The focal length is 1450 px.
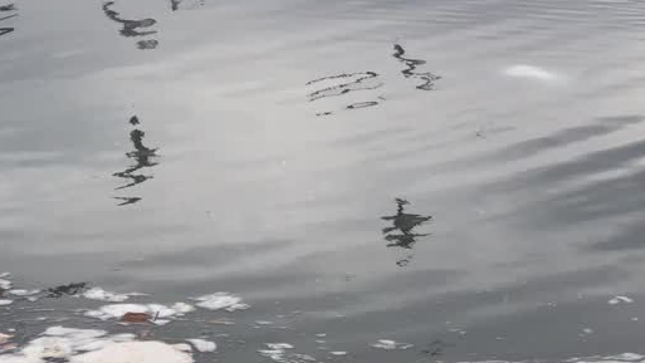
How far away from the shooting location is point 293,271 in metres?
6.71

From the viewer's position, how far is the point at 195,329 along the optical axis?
241 inches

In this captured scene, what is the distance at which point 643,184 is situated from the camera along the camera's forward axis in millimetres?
7681

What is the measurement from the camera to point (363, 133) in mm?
8383

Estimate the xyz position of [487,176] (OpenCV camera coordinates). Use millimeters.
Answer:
(878, -27, 7810)

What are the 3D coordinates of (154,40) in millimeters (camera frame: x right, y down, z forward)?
(-1197, -1000, 10288)

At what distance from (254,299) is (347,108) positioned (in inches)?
102

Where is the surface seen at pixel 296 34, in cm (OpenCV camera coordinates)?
(-19, -105, 1041)

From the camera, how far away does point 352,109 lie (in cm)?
876

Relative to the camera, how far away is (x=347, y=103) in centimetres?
890

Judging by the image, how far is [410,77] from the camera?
943 centimetres

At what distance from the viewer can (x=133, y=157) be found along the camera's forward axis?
320 inches

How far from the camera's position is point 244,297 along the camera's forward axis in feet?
21.2
